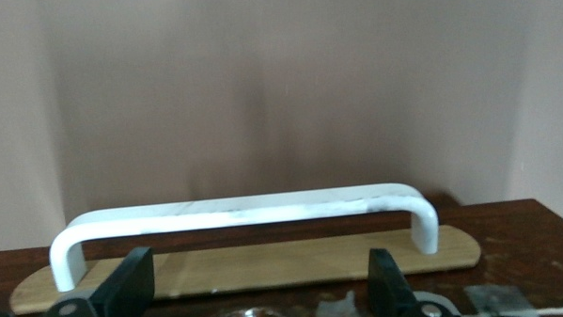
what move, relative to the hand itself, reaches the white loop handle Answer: 2.3 cm to the left, 2.3 cm up and 0.9 cm forward
